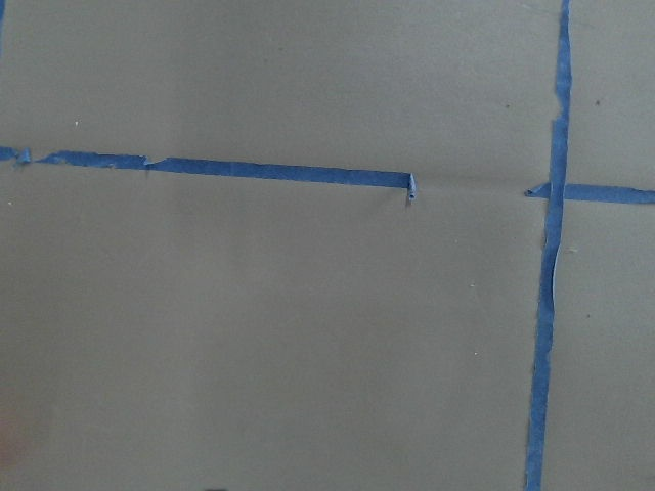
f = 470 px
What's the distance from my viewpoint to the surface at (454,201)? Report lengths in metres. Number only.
0.306

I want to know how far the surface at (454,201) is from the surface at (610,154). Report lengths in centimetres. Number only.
10.1

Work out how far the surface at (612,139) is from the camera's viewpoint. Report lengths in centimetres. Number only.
29.9

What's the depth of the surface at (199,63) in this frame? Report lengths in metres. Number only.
0.328

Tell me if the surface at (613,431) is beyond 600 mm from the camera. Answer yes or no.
no

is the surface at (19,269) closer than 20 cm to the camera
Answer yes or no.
no

